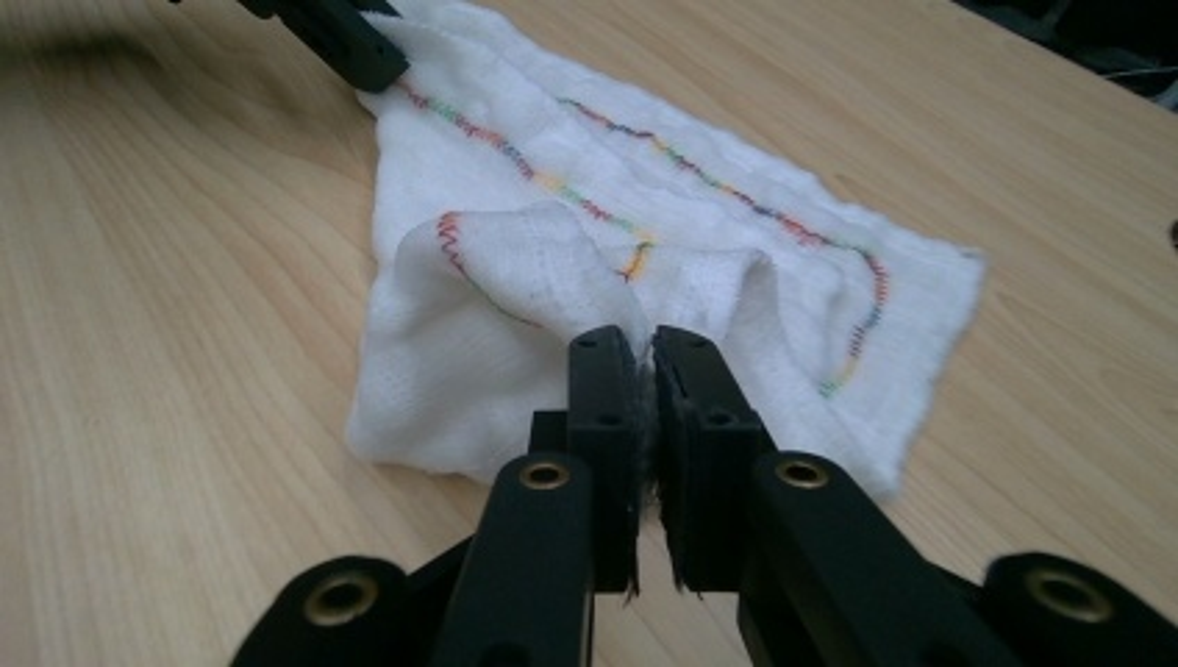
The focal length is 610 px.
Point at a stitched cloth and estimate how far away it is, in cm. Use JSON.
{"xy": [751, 268], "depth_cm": 14.9}
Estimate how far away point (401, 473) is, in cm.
16.3
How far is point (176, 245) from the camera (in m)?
0.20
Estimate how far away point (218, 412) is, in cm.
17.0
